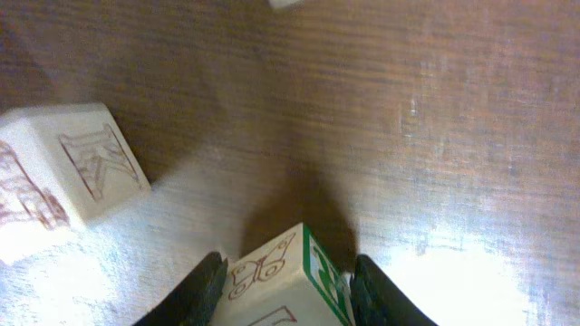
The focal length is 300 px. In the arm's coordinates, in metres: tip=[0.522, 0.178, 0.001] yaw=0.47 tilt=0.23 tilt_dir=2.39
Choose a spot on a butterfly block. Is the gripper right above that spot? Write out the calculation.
Butterfly block: at (273, 266)
Going straight down, the gripper lands at: (286, 269)
Error right in the image ≈ -0.003 m
Error up in the image ≈ 0.008 m
Image right, in the arm's axes = (cos(yaw), sin(yaw)) = (cos(0.47), sin(0.47)) = (0.892, 0.453)
Image up, in the arm's axes = (-sin(yaw), cos(yaw)) = (-0.453, 0.892)
Move = error right × image right + error up × image up = -0.003 × (0.892, 0.453) + 0.008 × (-0.453, 0.892) = (-0.006, 0.006) m
Target = tip + move = (0.522, 0.178) + (-0.006, 0.006) = (0.516, 0.184) m
Distance to move = √((-0.006)² + 0.006²) = 0.008 m
Lined up (within 0.02 m)? 0.008 < 0.02, so yes
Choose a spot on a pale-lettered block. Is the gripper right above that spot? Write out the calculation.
Pale-lettered block: at (68, 167)
Going straight down, the gripper lands at: (286, 269)
Error right in the image ≈ -0.052 m
Error up in the image ≈ 0.037 m
Image right, in the arm's axes = (cos(yaw), sin(yaw)) = (cos(0.47), sin(0.47)) = (0.892, 0.453)
Image up, in the arm's axes = (-sin(yaw), cos(yaw)) = (-0.453, 0.892)
Move = error right × image right + error up × image up = -0.052 × (0.892, 0.453) + 0.037 × (-0.453, 0.892) = (-0.063, 0.009) m
Target = tip + move = (0.522, 0.178) + (-0.063, 0.009) = (0.459, 0.187) m
Distance to move = √((-0.063)² + 0.009²) = 0.064 m
Lined up (within 0.02 m)? 0.064 ≥ 0.02, so no
